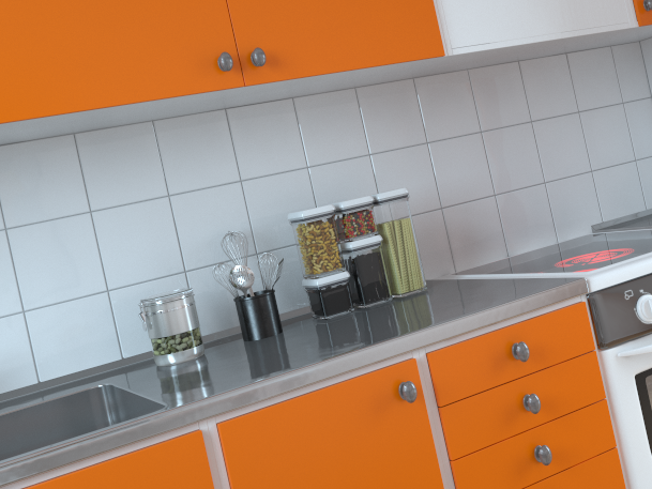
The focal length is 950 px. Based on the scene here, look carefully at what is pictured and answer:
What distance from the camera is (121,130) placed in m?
2.26

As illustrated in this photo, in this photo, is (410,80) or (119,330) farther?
(410,80)

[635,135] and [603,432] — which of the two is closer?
[603,432]

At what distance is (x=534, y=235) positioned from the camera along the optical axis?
9.05 ft

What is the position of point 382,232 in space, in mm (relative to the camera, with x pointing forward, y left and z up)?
(2328, -140, 29)

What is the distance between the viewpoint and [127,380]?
2.01 metres

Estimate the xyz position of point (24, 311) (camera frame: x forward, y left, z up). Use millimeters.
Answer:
(2155, 664, -146)

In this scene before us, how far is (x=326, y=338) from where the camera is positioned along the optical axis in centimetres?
196

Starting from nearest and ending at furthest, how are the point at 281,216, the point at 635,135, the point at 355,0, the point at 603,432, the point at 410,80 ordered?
the point at 603,432 → the point at 355,0 → the point at 281,216 → the point at 410,80 → the point at 635,135

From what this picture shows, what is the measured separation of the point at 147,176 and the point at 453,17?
0.83m

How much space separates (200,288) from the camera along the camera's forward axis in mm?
2324

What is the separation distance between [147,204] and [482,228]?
96 centimetres

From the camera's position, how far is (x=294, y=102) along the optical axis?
2450 millimetres

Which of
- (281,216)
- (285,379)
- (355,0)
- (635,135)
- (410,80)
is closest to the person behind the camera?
(285,379)

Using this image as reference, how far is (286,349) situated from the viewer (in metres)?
1.94

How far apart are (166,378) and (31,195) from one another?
563 mm

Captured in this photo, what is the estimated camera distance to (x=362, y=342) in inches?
71.3

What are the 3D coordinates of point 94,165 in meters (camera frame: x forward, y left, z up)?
(2.23, 0.53, 0.19)

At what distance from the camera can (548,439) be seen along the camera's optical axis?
192 cm

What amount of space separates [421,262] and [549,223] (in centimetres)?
62

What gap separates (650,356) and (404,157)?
87cm

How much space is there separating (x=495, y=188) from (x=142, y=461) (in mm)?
1463

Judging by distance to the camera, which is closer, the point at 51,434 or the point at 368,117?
the point at 51,434
